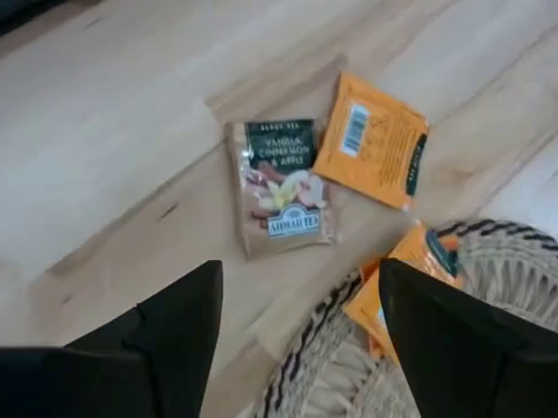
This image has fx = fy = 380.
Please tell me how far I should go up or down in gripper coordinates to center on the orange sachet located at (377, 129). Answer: The gripper should go 1.0 inches up.
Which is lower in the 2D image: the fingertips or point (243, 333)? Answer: Point (243, 333) is lower in the 2D image.
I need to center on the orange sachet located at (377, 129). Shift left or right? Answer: Confirmed: right.
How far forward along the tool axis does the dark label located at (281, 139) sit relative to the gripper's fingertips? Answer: 4.6 inches ahead.
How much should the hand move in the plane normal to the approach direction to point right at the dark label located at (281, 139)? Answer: The gripper should go 0.1 inches left and 0.8 inches up.
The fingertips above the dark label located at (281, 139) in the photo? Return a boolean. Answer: False.
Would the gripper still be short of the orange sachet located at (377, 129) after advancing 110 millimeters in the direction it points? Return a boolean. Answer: true
